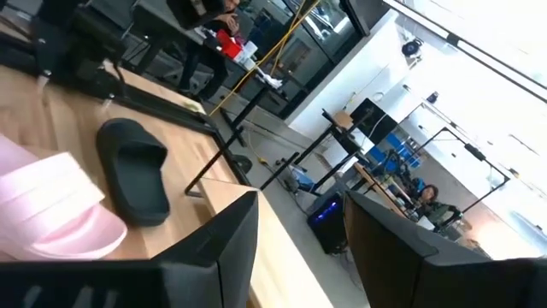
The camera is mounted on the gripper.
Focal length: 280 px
Suppose scene points in front of the lens get negative z values. Which object's z is the maximum of the two, the pink slide at pixel (57, 225) or the black slide at pixel (132, 151)?
Answer: the pink slide
Suppose someone nudged the pink slide at pixel (57, 225) farther from the gripper. In the camera's view, would it shift right or left?
Answer: left
If the picture loses rows of pixels from its top, does the pink slide at pixel (57, 225) outlast the black slide at pixel (132, 151)?
Answer: yes
